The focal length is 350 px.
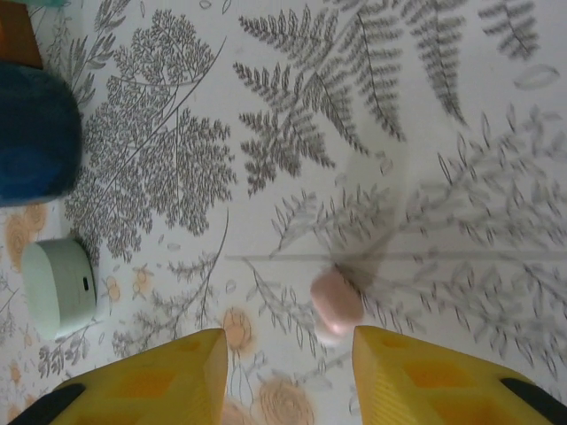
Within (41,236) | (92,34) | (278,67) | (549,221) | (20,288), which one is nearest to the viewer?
(549,221)

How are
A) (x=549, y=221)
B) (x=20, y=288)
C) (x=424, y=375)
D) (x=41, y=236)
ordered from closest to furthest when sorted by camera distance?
(x=424, y=375), (x=549, y=221), (x=41, y=236), (x=20, y=288)

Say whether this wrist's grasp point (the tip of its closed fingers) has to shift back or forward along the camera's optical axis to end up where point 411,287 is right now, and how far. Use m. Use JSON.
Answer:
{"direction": "forward", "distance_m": 0.022}

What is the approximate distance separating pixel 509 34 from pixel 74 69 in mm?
219

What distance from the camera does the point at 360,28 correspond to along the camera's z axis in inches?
4.55

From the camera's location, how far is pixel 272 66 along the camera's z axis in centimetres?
13.4

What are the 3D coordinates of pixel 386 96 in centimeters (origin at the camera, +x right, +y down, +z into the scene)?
(3.3, -3.8, 11.3)

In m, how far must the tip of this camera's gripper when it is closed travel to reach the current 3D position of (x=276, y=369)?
0.064

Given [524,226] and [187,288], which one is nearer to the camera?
[524,226]

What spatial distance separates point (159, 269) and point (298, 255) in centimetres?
8.5

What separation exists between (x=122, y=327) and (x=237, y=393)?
8.8cm

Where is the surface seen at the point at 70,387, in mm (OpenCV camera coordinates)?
(-40, 32, 63)

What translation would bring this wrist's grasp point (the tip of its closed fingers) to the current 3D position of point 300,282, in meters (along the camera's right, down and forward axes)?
(0.005, -0.008, 0.044)

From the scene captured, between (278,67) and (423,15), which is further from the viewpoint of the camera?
(278,67)

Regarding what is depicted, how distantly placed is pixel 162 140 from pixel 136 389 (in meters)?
0.126

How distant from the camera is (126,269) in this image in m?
0.197

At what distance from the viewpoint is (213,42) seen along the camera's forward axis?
0.148 m

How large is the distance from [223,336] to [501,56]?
10.9cm

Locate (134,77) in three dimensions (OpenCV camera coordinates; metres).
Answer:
(-0.078, -0.069, 0.176)

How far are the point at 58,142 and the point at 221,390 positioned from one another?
0.174 metres

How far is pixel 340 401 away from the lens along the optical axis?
0.440 feet

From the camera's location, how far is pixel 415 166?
4.38 inches

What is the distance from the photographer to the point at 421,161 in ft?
0.361

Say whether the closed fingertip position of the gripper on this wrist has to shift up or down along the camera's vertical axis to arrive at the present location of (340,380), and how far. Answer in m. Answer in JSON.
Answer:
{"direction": "down", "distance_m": 0.029}

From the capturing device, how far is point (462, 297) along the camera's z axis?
108 mm

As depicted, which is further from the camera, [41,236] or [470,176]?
[41,236]

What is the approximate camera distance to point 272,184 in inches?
5.51
